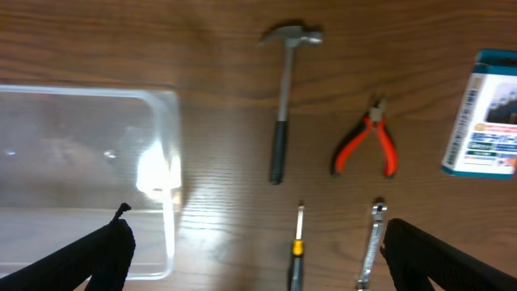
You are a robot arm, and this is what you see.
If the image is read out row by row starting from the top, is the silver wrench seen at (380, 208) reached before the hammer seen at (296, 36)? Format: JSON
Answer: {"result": "no"}
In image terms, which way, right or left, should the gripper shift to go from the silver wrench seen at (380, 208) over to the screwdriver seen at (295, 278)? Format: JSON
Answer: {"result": "left"}
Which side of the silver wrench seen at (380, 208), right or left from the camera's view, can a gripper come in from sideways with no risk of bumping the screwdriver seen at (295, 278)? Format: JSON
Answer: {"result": "right"}
